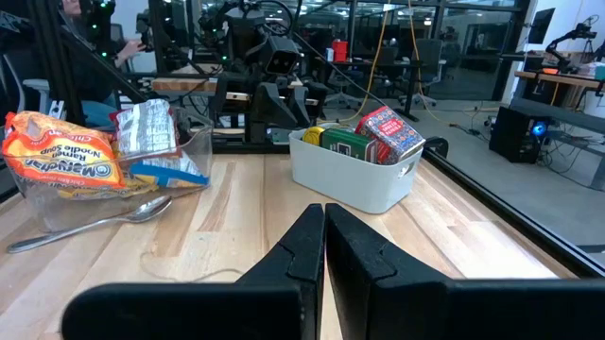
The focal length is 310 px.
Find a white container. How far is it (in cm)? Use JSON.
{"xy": [369, 185], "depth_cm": 43.8}
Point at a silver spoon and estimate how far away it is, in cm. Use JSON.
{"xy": [137, 216], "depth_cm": 41.7}
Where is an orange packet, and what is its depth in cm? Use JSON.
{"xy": [58, 152], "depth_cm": 37.9}
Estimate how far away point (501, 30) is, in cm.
468.5
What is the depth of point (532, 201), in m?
2.337
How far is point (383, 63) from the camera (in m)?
4.104
